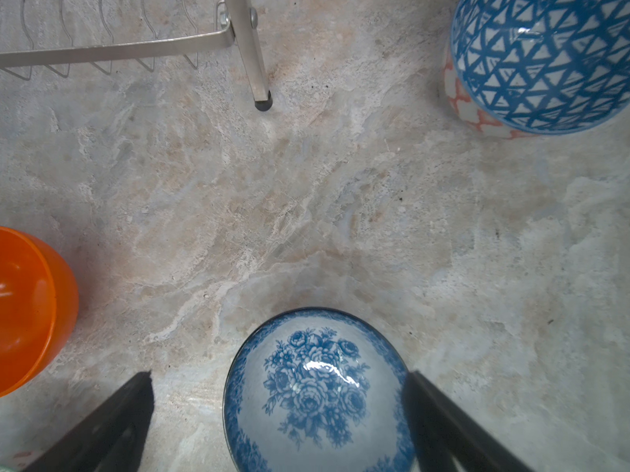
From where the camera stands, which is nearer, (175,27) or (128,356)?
(128,356)

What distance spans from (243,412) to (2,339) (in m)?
0.22

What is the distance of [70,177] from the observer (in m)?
0.22

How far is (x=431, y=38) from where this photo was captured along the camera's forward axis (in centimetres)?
24.6

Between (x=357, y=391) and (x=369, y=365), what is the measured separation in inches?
0.88

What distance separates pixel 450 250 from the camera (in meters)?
0.23

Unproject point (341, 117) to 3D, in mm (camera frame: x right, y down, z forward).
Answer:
(21, -97, 237)

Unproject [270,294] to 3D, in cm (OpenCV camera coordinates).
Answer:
(-3.9, 4.6, 22.0)

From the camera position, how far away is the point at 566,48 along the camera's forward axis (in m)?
0.22

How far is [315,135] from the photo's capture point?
0.23m

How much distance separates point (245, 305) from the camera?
0.715 ft

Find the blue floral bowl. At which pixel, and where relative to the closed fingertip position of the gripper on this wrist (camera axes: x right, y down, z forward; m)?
(317, 392), offset (0.015, 0.063, 0.113)

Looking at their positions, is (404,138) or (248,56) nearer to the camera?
(248,56)

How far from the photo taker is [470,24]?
21.8 centimetres

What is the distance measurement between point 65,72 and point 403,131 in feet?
1.06

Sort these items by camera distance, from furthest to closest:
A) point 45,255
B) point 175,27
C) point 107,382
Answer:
1. point 175,27
2. point 107,382
3. point 45,255

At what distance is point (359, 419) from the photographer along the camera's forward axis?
19.8 centimetres

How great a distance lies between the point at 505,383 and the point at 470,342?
0.04 meters
